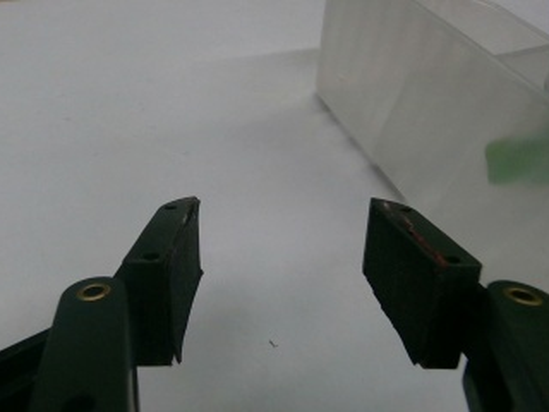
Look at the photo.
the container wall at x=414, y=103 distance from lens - 183 millimeters
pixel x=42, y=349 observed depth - 64 millimeters
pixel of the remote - can't see any remote
